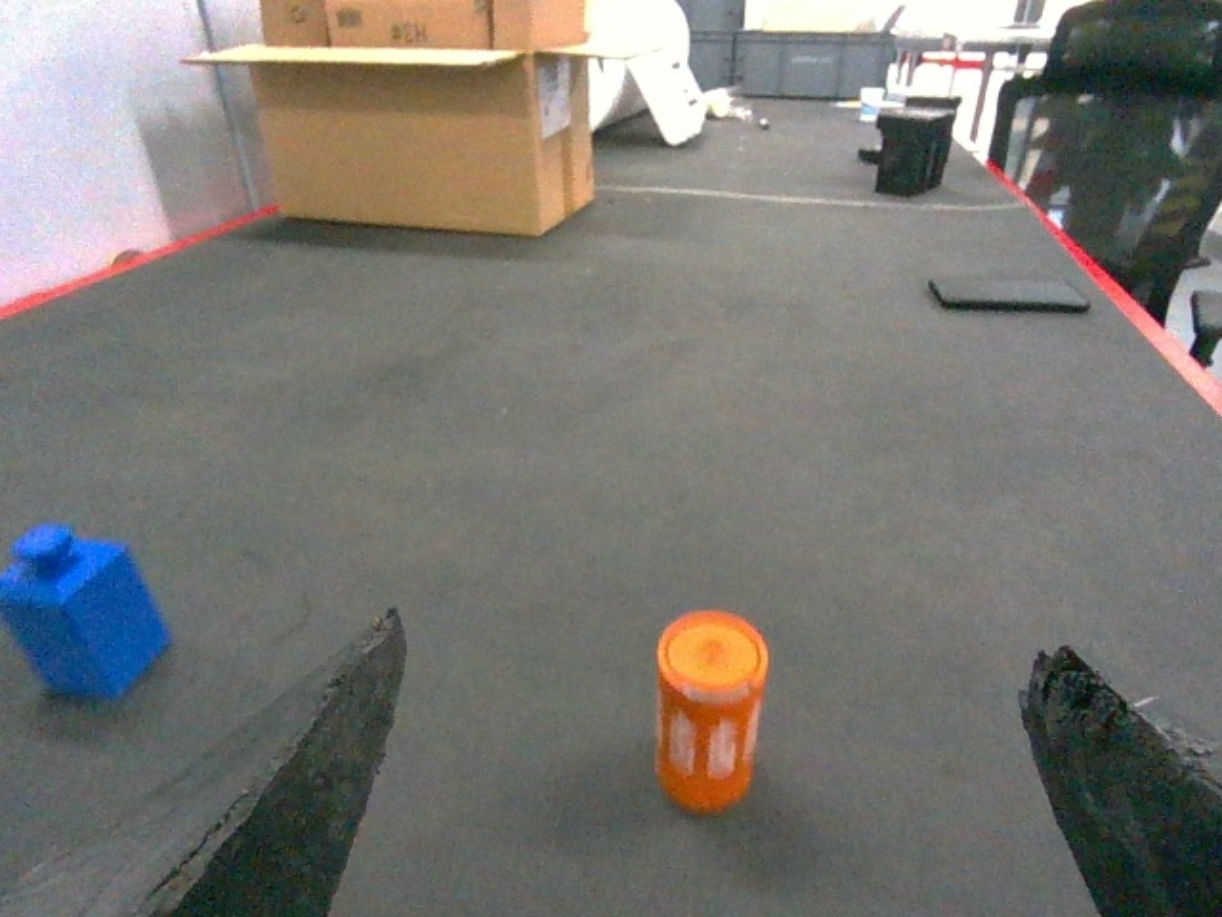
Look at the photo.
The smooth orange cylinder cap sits 30.5 cm from the camera.
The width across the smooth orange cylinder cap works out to 4.2 cm.
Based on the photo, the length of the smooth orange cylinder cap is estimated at 9.3 cm.
